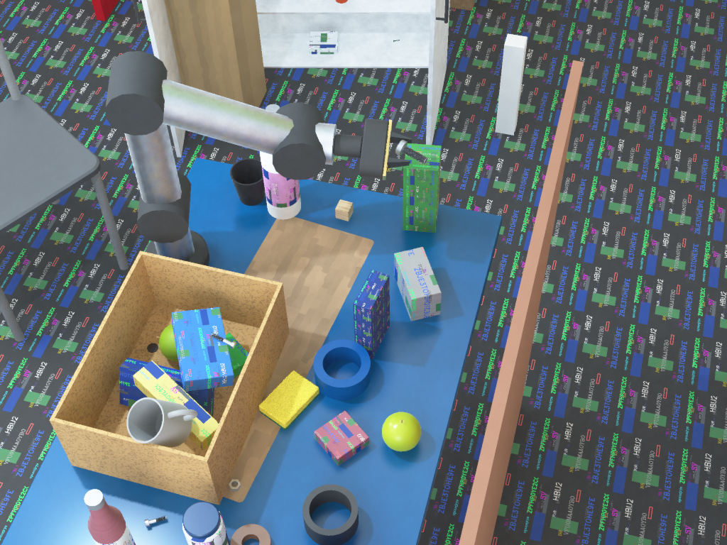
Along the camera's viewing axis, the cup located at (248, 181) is 2.47 m out.
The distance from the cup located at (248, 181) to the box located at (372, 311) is 0.56 m.
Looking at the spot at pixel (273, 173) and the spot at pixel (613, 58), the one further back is the spot at pixel (613, 58).
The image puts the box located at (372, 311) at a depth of 2.08 m.
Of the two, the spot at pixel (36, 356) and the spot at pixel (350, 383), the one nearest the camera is the spot at pixel (350, 383).
